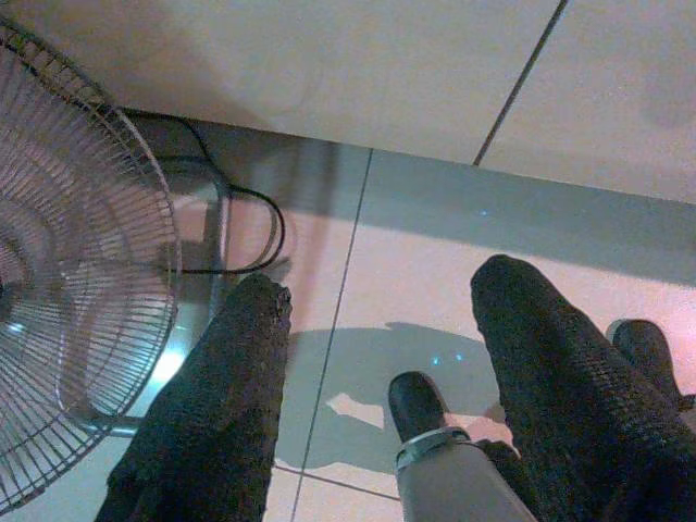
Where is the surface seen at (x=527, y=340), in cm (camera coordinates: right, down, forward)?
(3.1, 1.4, 7.7)

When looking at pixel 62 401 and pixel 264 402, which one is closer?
pixel 264 402

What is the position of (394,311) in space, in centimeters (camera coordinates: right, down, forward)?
(6.2, 7.1, 65.0)

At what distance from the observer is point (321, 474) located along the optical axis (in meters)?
0.63

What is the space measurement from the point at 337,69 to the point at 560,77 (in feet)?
0.65

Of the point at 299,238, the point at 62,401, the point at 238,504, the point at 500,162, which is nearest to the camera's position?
the point at 238,504

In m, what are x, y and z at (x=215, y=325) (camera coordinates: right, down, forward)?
(-0.026, 0.012, 0.083)

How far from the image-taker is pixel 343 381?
0.65 m

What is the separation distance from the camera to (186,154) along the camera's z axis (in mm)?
701

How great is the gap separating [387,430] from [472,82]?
473 millimetres

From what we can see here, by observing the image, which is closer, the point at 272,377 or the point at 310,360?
the point at 272,377

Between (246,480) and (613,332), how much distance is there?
0.67m

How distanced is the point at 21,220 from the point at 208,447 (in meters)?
0.44

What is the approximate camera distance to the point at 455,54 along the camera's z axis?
14.20 inches

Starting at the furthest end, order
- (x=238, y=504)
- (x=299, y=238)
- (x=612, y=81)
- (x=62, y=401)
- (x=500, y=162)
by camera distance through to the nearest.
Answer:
(x=299, y=238) → (x=500, y=162) → (x=62, y=401) → (x=612, y=81) → (x=238, y=504)

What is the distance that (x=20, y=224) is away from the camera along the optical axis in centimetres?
39.3

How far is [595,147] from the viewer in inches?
18.05

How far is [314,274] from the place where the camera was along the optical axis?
26.26 inches

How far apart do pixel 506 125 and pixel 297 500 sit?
1.873 feet

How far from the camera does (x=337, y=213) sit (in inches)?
26.60

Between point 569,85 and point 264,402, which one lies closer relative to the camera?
point 264,402

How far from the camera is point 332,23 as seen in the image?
1.167 feet

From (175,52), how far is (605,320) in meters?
0.64
